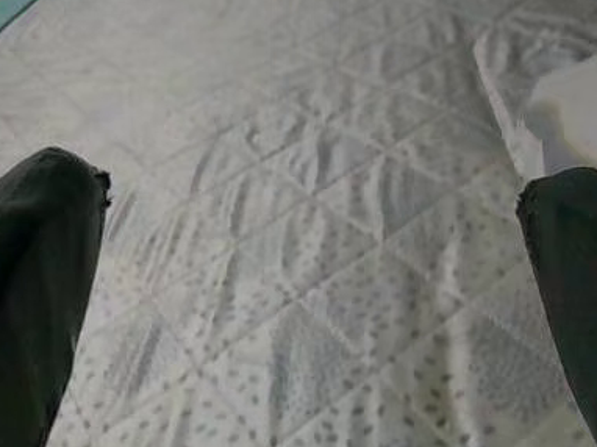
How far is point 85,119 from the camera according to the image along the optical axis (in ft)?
2.892

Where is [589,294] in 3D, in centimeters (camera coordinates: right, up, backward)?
(3.8, -0.9, -8.6)

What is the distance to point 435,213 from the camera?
1.937 ft

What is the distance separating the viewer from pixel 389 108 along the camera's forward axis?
0.725m

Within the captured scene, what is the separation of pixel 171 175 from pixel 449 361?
1.276 feet

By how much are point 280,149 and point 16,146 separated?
0.413 metres

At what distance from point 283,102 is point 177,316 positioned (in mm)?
332

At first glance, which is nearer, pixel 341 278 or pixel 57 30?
pixel 341 278

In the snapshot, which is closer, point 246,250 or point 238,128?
point 246,250

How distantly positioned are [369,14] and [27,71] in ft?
1.972

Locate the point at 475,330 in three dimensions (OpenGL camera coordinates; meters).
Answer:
(0.132, -0.079, -0.494)

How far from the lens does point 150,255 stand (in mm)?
634

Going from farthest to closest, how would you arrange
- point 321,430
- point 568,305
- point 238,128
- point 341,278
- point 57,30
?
point 57,30 > point 238,128 > point 341,278 > point 321,430 > point 568,305

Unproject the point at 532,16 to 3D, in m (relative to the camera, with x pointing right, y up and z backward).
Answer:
(0.295, 0.261, -0.796)

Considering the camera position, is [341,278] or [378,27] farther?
[378,27]

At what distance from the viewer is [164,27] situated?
3.453ft

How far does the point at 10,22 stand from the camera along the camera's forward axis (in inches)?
50.19

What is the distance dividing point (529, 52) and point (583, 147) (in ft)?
1.108

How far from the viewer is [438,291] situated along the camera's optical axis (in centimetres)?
52.6

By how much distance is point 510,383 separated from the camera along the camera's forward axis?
1.503 ft

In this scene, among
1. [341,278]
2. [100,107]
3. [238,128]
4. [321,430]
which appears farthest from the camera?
[100,107]

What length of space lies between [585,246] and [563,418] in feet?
1.287

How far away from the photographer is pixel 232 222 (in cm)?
64.3
